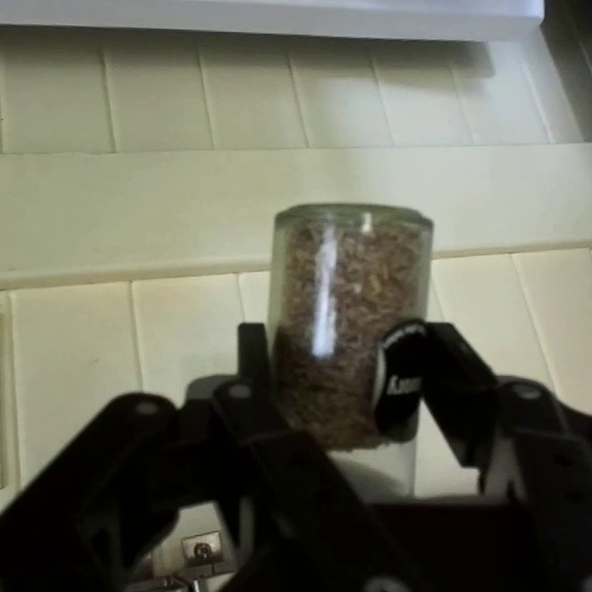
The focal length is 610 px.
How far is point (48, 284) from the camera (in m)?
0.428
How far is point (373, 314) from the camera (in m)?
0.149
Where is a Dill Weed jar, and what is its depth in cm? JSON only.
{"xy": [349, 263], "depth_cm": 14.8}
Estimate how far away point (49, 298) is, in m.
0.426
